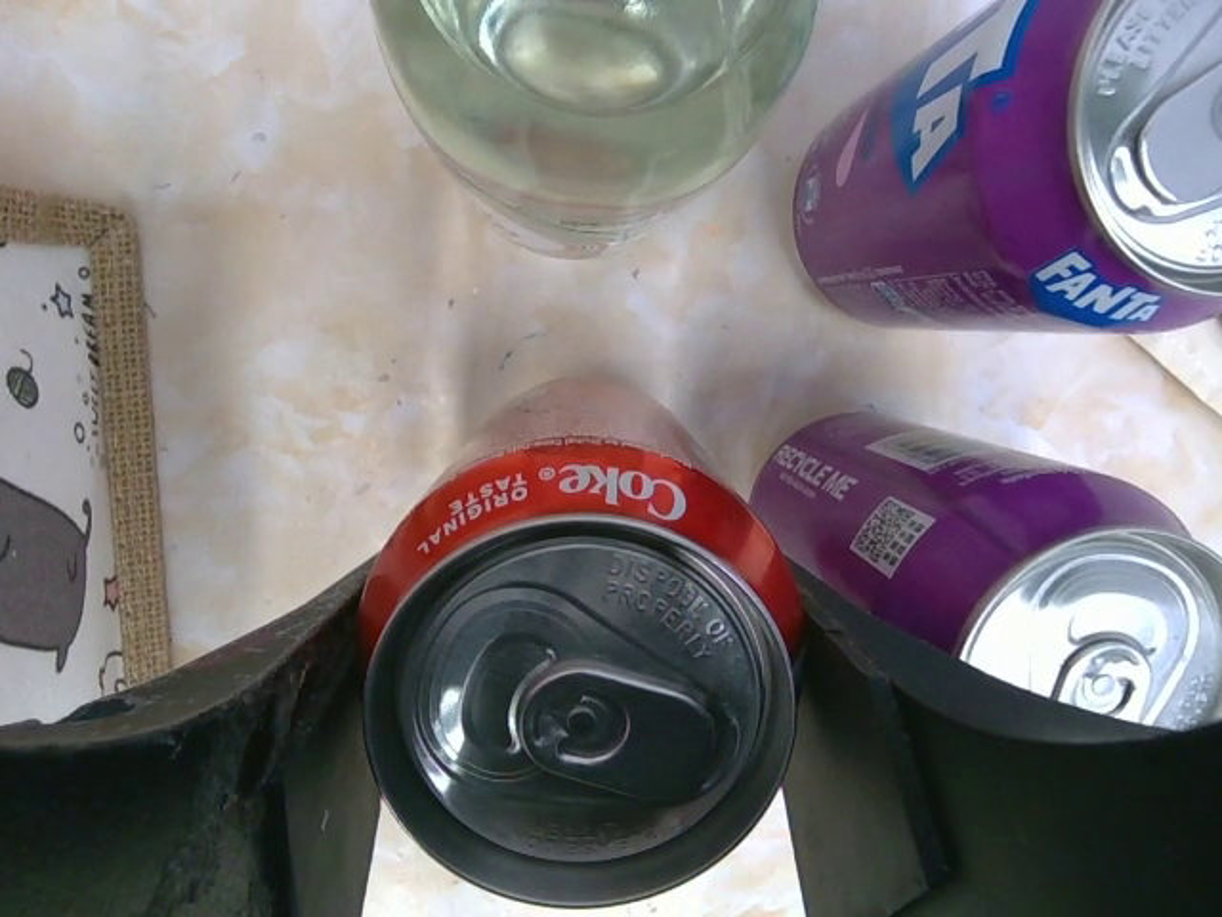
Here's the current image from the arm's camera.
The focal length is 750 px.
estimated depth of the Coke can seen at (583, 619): 9.3 cm
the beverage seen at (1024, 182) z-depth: 11.2 cm
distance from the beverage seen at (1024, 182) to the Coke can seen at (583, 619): 9.2 cm
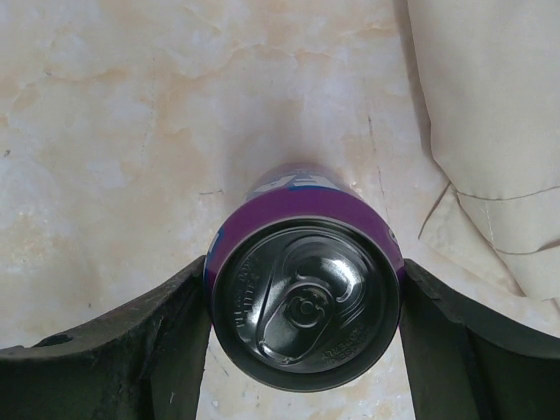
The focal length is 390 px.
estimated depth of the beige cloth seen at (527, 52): 18.1 cm
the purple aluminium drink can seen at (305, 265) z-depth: 11.1 cm
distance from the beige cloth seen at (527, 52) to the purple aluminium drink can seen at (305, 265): 15.2 cm
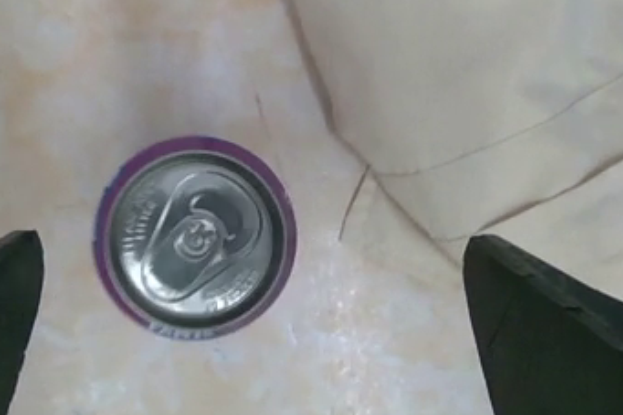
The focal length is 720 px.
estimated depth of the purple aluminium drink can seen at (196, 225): 21.5 cm
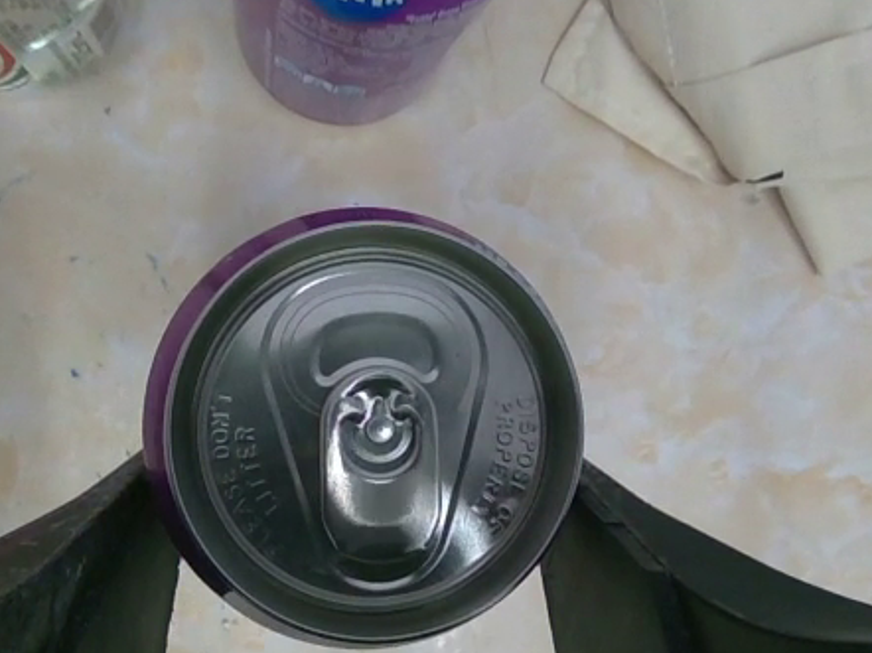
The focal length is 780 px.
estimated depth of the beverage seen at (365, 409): 10.2 cm
